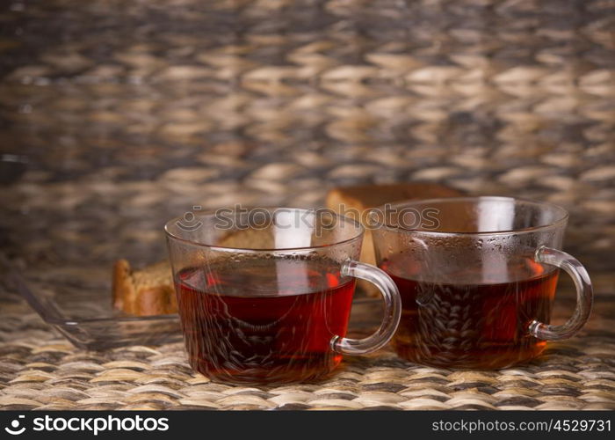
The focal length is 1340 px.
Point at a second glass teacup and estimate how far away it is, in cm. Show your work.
Position in the image: (272, 292)
Endpoints: (174, 280), (399, 310)
Size in pixels = √((399 - 174)² + (310 - 280)²) = 227 px
Real size ≈ 10.8 cm
Distance = focal length · real size / size in pixels = 1340 · 10.8 / 227 = 63.8 cm
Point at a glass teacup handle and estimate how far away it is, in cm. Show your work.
Position in the image: (388, 313)
Endpoints: (365, 353), (377, 267)
Size in pixels = √((377 - 365)² + (353 - 267)²) = 87 px
Real size ≈ 4.1 cm
Distance = focal length · real size / size in pixels = 1340 · 4.1 / 87 = 63.1 cm
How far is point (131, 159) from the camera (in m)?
0.86
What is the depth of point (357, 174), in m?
0.86
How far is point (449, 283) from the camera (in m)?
0.65
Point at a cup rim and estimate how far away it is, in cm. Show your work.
Position in the image: (267, 250)
Endpoints: (167, 234), (364, 231)
Size in pixels = √((364 - 167)² + (234 - 231)²) = 197 px
Real size ≈ 9.6 cm
Distance = focal length · real size / size in pixels = 1340 · 9.6 / 197 = 65.3 cm
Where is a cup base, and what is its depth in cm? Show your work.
Position in the image: (270, 373)
Endpoints: (194, 370), (336, 370)
Size in pixels = 336 - 194 = 142 px
Real size ≈ 6.8 cm
Distance = focal length · real size / size in pixels = 1340 · 6.8 / 142 = 64.2 cm
